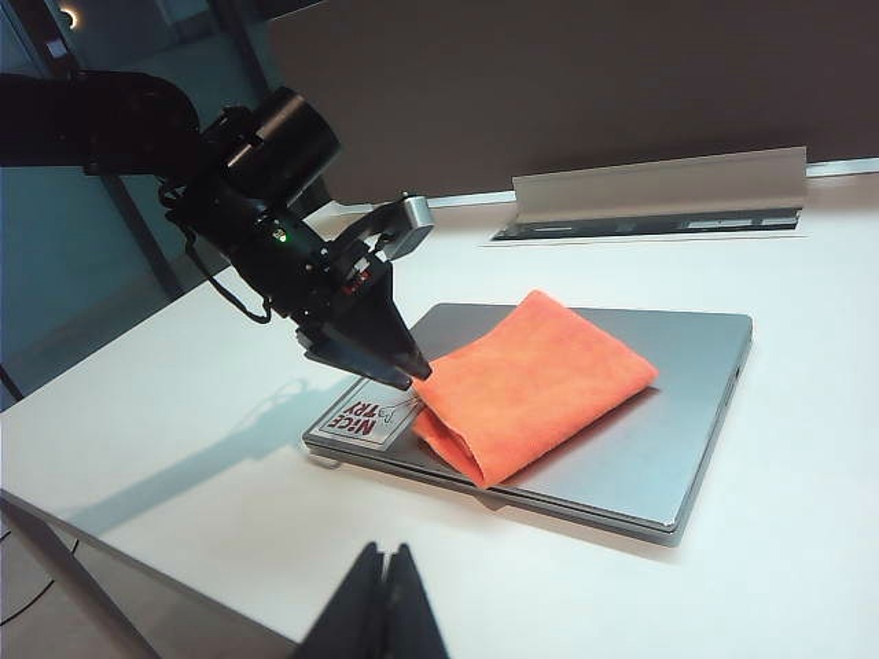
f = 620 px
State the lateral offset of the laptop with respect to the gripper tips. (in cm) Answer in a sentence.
Seen from the wrist camera, the laptop is offset from the fingertips by 11.9 cm right.
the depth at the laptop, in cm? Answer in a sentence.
From where the picture was taken, the laptop is about 40.2 cm away.
